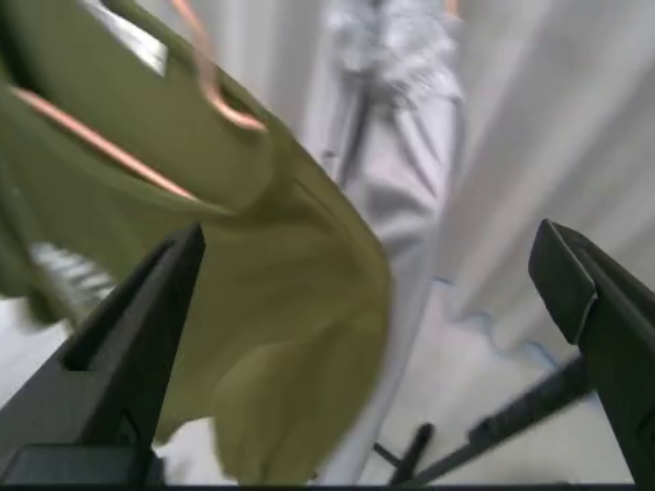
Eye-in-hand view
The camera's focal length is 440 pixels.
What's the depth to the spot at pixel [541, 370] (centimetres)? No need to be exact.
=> About 131 cm from the camera.
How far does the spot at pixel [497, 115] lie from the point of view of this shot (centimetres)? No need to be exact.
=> Approximately 98 cm.
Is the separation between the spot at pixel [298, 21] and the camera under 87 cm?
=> no
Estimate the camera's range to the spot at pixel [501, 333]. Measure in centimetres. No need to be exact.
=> It's 128 cm away.
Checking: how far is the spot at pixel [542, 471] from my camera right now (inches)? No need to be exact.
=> The camera is 45 in from the spot at pixel [542, 471].
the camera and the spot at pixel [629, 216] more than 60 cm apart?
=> yes
